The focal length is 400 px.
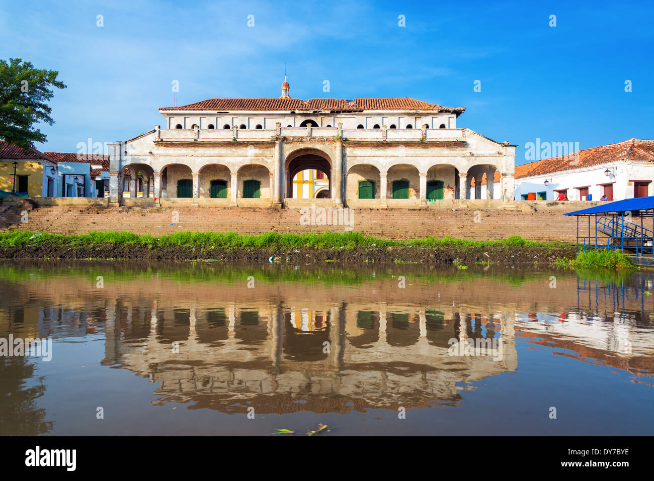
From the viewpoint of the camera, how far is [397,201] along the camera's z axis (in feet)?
85.5

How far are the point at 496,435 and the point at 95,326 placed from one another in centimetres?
542

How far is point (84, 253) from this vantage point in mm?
19031

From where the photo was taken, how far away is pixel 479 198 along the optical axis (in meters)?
32.1

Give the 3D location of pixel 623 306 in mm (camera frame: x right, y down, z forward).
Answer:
(5681, 1262, 7758)

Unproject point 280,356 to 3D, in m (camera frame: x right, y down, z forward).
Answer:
(-0.51, 1.27, 4.45)

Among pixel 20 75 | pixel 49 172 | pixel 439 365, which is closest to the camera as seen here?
pixel 439 365

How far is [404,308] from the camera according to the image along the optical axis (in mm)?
7406

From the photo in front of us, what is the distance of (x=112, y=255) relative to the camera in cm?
1902

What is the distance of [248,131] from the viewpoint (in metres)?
27.8

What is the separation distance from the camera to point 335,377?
378 centimetres

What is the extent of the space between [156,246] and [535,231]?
19729 mm

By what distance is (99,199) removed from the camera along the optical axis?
25.0m

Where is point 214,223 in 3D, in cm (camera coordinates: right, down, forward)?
(-623, -92, 2233)

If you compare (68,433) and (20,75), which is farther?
(20,75)

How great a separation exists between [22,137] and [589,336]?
3159 cm

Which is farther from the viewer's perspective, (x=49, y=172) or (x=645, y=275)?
(x=49, y=172)

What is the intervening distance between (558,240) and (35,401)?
23211 millimetres

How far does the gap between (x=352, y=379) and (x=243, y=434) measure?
131cm

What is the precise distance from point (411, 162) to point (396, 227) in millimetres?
7137

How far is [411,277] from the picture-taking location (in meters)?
12.8

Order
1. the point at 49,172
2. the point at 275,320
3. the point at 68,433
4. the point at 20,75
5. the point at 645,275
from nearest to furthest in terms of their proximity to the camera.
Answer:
the point at 68,433, the point at 275,320, the point at 645,275, the point at 20,75, the point at 49,172

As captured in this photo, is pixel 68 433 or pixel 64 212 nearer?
pixel 68 433
